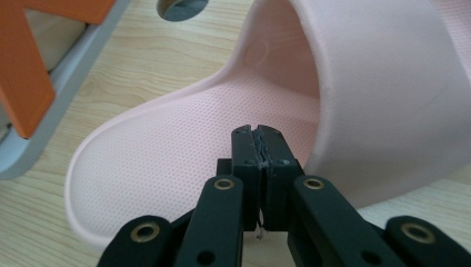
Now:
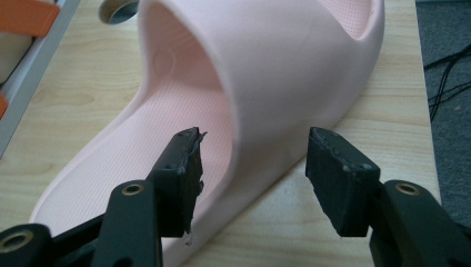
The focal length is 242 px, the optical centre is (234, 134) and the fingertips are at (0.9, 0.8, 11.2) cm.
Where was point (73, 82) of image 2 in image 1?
[126, 80]
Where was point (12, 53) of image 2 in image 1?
[64, 39]
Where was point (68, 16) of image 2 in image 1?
[124, 4]
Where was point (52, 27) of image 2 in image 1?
[108, 15]
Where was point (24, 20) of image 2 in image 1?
[80, 5]
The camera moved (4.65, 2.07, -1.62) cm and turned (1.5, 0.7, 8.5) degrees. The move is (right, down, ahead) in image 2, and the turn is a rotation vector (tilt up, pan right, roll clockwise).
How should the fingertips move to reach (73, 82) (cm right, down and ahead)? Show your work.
Same point in image 1: (126, 80)
Lens distortion: small
Without the rotation = (126, 80) rotated by (-1.5, -0.7, -8.5) degrees = (117, 103)
Parallax in x = 117 - 73 = 44 px
Pixels from centre = 117 - 234 = -117 px
Depth = (focal length * move right - pixels from centre * move ahead) / parallax = (242 * 4.65 - (-117) * (-1.62)) / 44 = (1125.3 - 189.54) / 44 = 935.76 / 44 = 21.3 cm
Right of the camera: about -14.3 cm
Down from the camera: about -4.6 cm
From the fingertips = (right, down, depth) - fingertips = (-14.3, -4.6, 21.3) - (0.9, 0.8, 11.2) = (-15.2, -5.4, 10.1) cm
If I closed now, would that point be between the fingertips? no
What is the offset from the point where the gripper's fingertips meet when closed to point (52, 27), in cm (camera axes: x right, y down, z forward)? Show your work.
Same point in image 1: (108, 15)
Lens distortion: small
Without the rotation = (108, 15) rotated by (-1.5, -0.7, -8.5) degrees = (90, 42)
Parallax in x = 90 - 52 = 38 px
Pixels from centre = 90 - 234 = -144 px
Depth = (focal length * move right - pixels from centre * move ahead) / parallax = (242 * 4.65 - (-144) * (-1.62)) / 38 = (1125.3 - 233.28) / 38 = 892.02 / 38 = 23.5 cm
Right of the camera: about -17.8 cm
Down from the camera: about -10.5 cm
From the fingertips = (right, down, depth) - fingertips = (-17.8, -10.5, 23.5) - (0.9, 0.8, 11.2) = (-18.7, -11.3, 12.3) cm
If I closed now, would that point be between the fingertips? no
